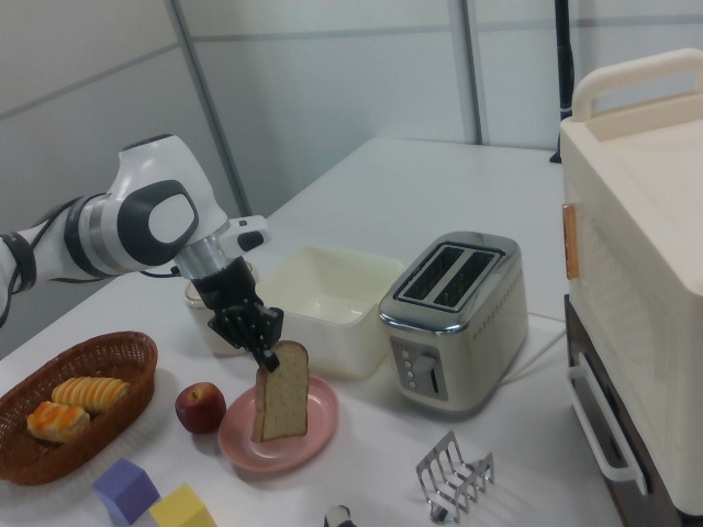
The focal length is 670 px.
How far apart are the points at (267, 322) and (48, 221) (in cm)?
29.5
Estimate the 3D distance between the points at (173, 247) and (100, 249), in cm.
7.9
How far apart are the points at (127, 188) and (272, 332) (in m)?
0.271
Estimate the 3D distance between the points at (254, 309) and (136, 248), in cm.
20.3
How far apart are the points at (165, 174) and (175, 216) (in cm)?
5.9
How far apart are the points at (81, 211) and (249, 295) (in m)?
0.236
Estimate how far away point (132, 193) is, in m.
0.746
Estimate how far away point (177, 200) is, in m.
0.772
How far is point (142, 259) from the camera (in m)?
0.744
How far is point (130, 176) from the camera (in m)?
0.768
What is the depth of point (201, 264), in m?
0.843
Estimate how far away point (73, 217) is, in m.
0.773
